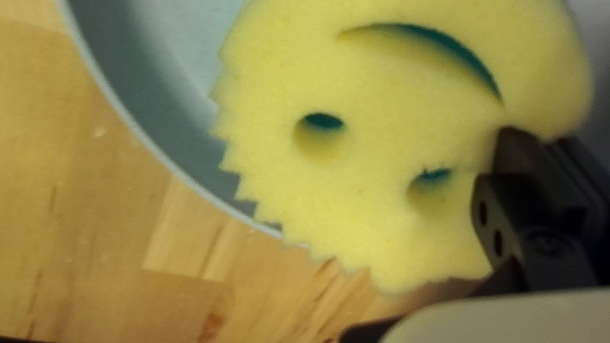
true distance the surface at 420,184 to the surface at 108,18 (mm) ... 99
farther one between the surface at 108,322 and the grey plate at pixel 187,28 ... surface at 108,322
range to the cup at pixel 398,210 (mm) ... Not found.
